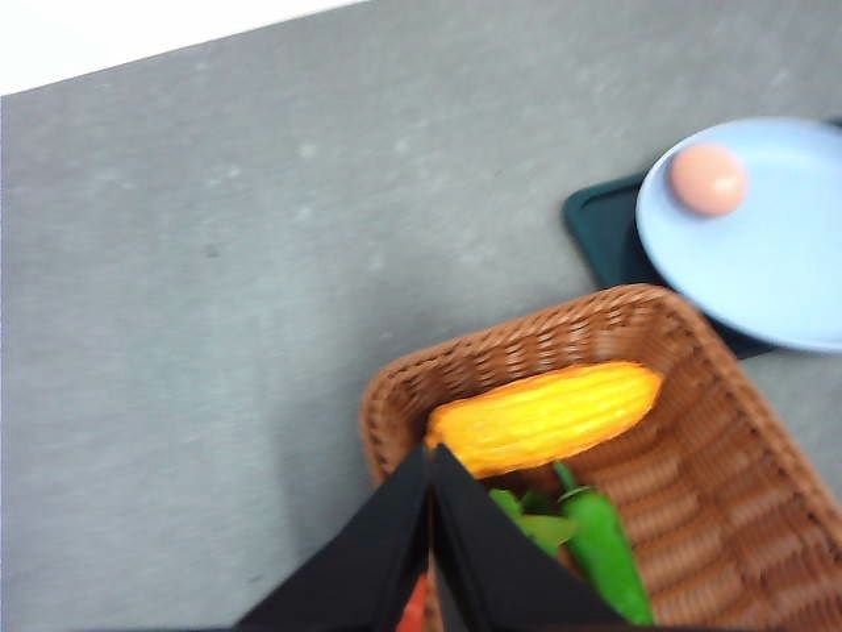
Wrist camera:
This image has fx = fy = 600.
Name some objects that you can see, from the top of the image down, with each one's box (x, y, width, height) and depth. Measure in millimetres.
- light blue plate: [637, 117, 205, 235]; 425 mm
- dark green tray: [563, 172, 209, 186]; 465 mm
- brown basket: [360, 284, 482, 348]; 320 mm
- yellow toy corn: [425, 361, 237, 117]; 318 mm
- green toy vegetable: [554, 462, 100, 162]; 293 mm

